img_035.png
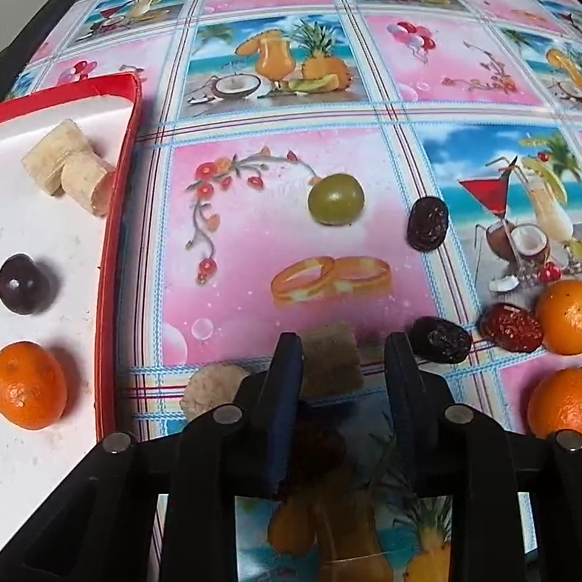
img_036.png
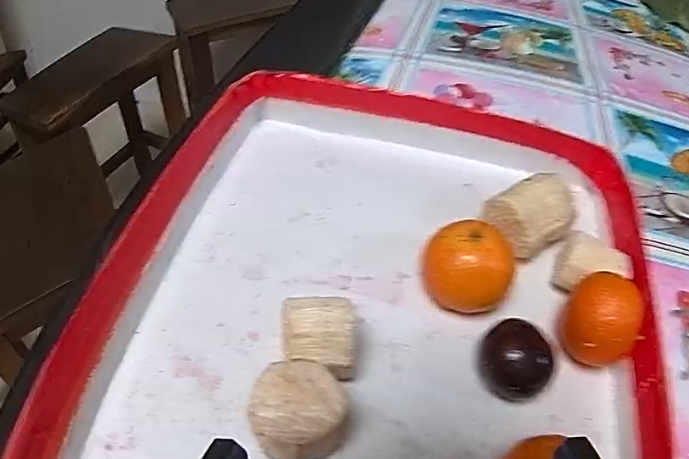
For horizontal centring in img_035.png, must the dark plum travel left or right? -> right
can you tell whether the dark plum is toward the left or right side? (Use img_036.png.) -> right
